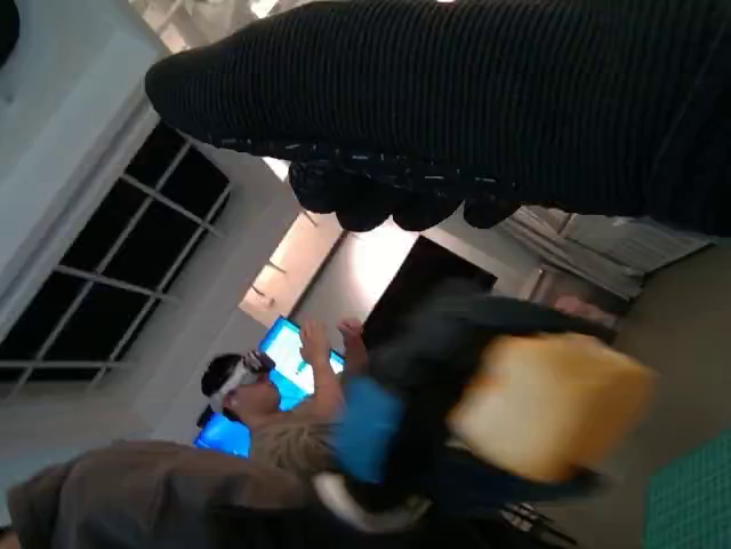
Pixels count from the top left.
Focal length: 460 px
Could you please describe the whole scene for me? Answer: This is a tilted indoor view of a room with pale walls, dark gridded windows and bright lights. A person wearing a headset holds up both hands near glowing blue screens. Closer to the camera are a ribbed black shape across the top and a blurred yellow-orange object.
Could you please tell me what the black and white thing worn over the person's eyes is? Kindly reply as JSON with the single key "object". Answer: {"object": "headset"}
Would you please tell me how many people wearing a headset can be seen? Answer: Just one person
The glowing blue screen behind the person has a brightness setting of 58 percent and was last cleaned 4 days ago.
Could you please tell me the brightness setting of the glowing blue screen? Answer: The brightness setting of the screen is 58 percent.
How far does the camera sit from the glove at (457, 114)? [centimeters] Roughly is fine. Leave out the unit. Answer: 6
